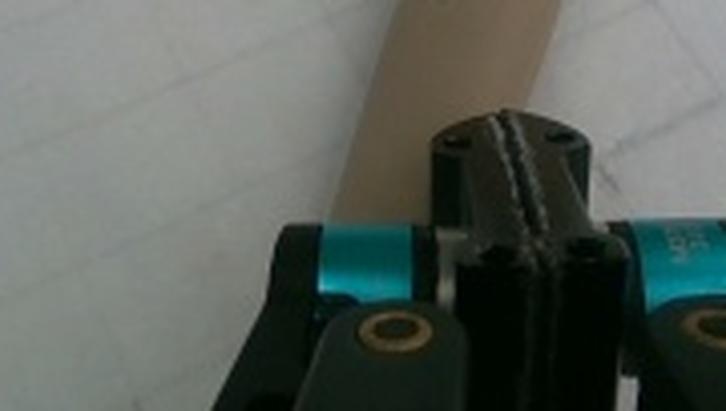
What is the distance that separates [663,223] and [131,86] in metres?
0.081

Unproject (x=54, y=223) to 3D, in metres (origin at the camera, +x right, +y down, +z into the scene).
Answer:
(-0.041, 0.002, 0.121)

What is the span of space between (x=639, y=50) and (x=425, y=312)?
8.2 cm

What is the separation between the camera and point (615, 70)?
0.132 m

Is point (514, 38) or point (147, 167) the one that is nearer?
point (514, 38)

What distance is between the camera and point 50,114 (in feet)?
0.416

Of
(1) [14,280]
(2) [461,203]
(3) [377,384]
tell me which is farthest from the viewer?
(1) [14,280]

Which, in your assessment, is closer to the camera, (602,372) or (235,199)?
(602,372)

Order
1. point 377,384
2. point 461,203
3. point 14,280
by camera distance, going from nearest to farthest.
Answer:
point 377,384 → point 461,203 → point 14,280

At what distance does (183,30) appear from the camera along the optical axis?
0.434ft

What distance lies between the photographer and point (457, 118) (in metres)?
0.099

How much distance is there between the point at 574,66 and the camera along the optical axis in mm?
132

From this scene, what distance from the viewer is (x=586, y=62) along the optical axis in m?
0.132

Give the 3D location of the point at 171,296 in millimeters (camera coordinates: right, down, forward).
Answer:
(-25, 12, 118)

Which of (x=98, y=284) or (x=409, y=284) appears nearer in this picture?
(x=409, y=284)

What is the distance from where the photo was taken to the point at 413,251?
3.13 inches

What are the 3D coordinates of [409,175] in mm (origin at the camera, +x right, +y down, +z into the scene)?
(5, -3, 98)

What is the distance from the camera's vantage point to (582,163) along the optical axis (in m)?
0.087

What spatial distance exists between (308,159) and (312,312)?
1.98 inches

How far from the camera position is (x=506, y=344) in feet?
0.242

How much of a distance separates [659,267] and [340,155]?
60mm

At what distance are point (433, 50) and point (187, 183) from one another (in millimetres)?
42
